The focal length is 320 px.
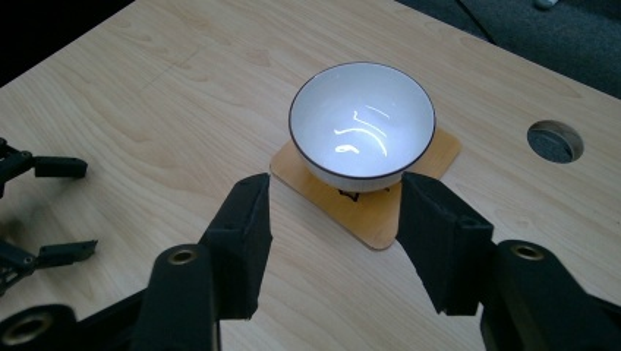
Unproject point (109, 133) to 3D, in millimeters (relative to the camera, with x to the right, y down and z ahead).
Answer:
(-229, -47, 361)

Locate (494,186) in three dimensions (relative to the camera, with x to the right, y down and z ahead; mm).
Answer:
(172, 11, 295)

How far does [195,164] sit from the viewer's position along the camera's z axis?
0.33m

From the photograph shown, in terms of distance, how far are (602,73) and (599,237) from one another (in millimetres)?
1335

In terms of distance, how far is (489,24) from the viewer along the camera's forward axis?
1349mm

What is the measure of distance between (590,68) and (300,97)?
147.4cm

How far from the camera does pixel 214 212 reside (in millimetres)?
308

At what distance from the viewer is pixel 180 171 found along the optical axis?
33.1 cm

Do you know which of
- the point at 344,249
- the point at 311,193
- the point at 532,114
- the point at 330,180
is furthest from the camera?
the point at 532,114

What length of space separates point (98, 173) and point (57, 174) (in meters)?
0.04

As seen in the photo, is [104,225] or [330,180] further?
[104,225]

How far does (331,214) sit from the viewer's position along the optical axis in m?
0.29

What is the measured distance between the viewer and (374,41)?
1.272 ft

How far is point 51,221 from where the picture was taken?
317 millimetres

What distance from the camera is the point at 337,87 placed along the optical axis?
281 millimetres

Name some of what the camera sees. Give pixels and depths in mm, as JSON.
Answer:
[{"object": "bowl", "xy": [362, 116], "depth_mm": 273}]

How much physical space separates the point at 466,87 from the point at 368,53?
0.386ft

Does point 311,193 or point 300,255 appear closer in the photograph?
point 300,255
